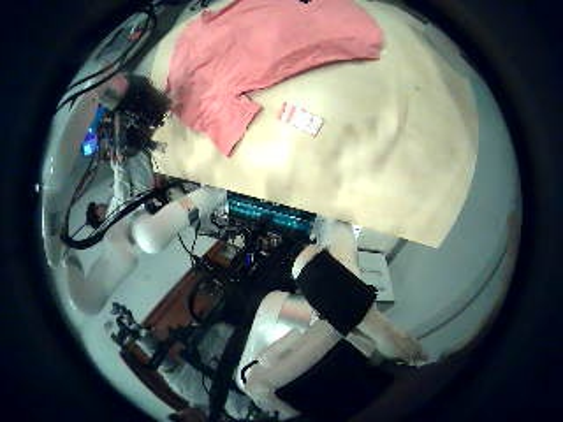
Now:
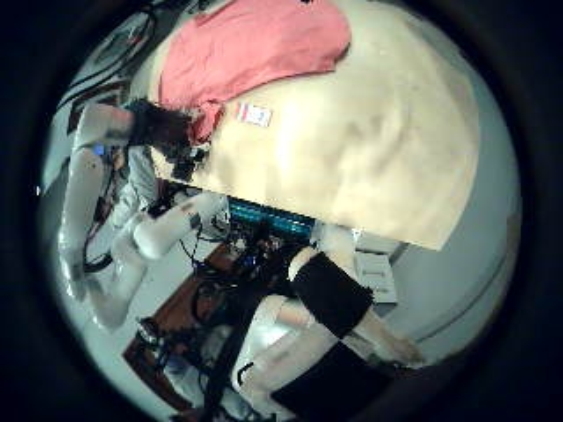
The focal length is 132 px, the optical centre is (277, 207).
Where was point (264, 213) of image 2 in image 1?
[264, 209]
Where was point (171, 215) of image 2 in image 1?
[169, 210]
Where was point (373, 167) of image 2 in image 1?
[372, 164]
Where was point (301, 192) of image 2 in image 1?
[301, 188]
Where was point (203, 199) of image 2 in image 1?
[201, 194]
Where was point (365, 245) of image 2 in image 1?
[364, 242]
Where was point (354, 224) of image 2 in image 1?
[354, 220]
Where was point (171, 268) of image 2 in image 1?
[169, 264]
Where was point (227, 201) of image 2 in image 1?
[226, 196]
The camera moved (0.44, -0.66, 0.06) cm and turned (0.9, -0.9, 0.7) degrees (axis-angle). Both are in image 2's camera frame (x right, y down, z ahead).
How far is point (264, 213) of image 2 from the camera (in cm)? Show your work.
Match in image 1: (264, 209)
Lens distortion: small
Corrected for the turn = (264, 209) rotated by (-0.9, 0.9, -0.7) degrees = (266, 211)
Shift in x = 266 - 264 = 2 px, too small to triangulate
Depth by eye ≈ 45.4 cm
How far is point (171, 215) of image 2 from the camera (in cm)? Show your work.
Match in image 1: (169, 210)
Lens distortion: too large to triangulate
Depth by eye ≈ 32.4 cm
